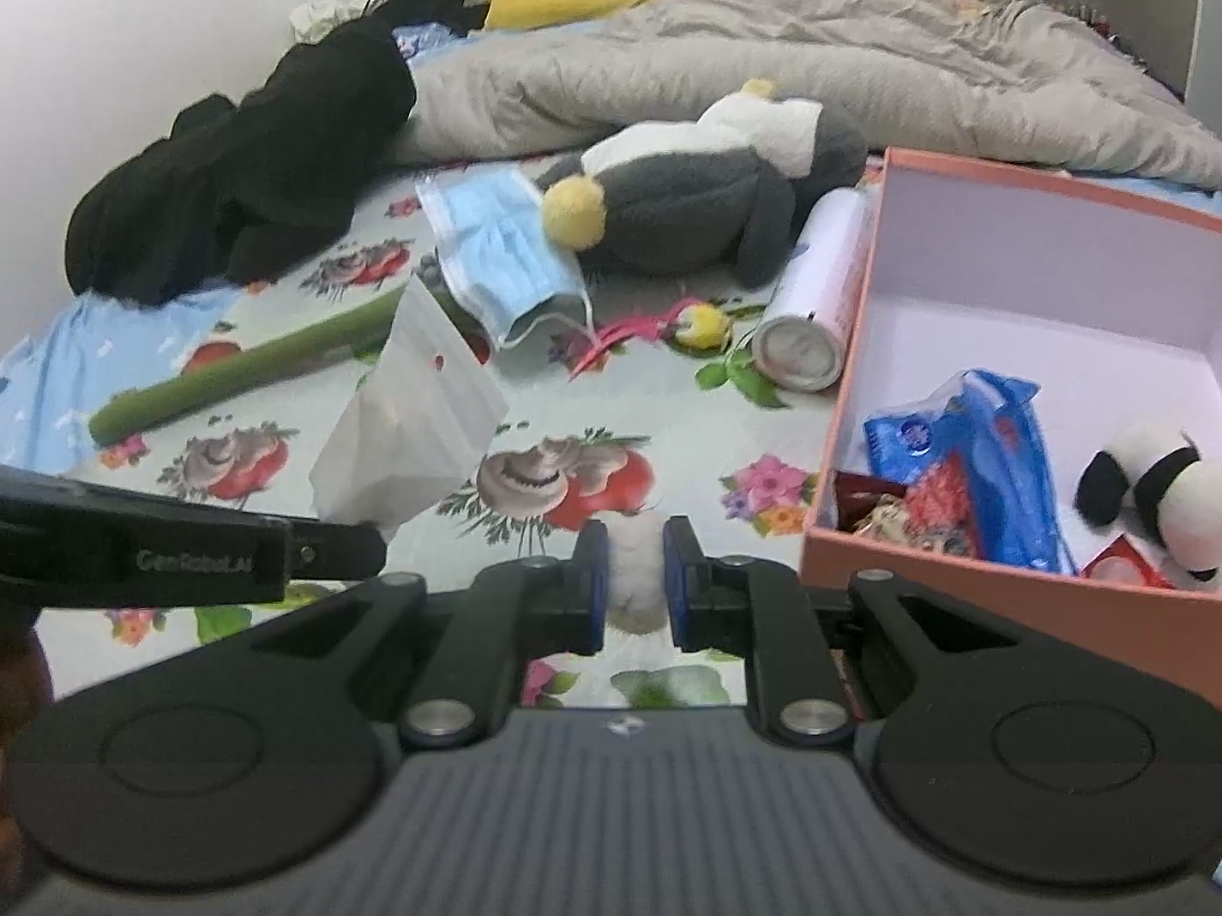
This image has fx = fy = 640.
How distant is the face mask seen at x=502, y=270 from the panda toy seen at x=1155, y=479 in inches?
17
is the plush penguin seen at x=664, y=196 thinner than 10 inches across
yes
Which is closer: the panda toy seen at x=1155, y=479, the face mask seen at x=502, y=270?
panda toy
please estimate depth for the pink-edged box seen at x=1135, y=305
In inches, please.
15
